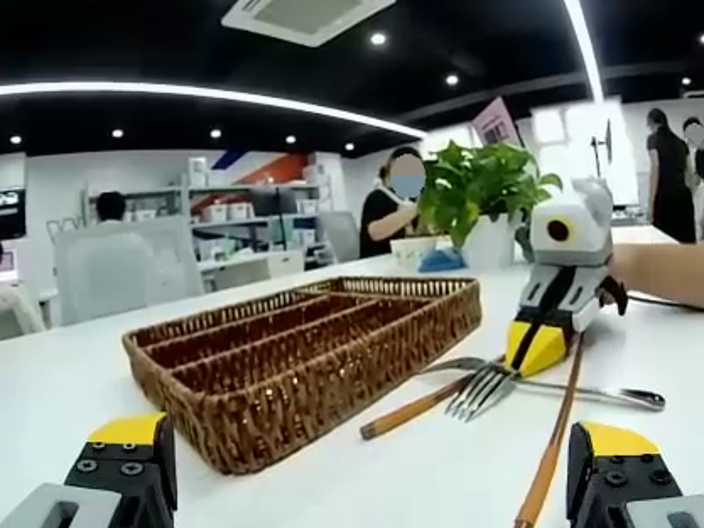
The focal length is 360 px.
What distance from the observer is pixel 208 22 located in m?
2.138

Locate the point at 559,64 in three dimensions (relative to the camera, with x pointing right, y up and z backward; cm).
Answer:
(241.8, 234.3, -320.5)

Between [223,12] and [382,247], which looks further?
[223,12]

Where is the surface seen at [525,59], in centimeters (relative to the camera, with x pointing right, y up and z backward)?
(192.4, 229.0, -318.5)

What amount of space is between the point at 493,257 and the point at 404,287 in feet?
1.318

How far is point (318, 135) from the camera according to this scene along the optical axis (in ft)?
17.955

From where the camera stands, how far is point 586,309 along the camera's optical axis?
0.253m

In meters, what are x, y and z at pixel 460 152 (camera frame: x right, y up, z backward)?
(0.254, 0.263, -0.789)

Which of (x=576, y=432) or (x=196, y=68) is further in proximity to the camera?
(x=196, y=68)

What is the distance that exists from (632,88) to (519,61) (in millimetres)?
1866

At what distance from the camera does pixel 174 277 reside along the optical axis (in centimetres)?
96.3

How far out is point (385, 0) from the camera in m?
1.939

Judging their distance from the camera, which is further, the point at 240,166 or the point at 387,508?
the point at 240,166

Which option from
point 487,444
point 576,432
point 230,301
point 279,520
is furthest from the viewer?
point 230,301

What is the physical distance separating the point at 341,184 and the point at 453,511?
18.944ft

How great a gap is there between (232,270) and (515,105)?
4.217 metres

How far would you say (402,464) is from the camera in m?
0.176

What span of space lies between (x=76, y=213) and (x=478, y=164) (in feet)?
15.429

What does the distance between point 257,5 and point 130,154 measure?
328.5cm

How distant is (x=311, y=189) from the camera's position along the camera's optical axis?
5523 mm

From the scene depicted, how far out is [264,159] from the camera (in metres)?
5.314

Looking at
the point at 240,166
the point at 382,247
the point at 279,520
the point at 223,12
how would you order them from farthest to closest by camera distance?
the point at 240,166 > the point at 223,12 > the point at 382,247 > the point at 279,520

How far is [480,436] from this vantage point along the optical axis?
188mm
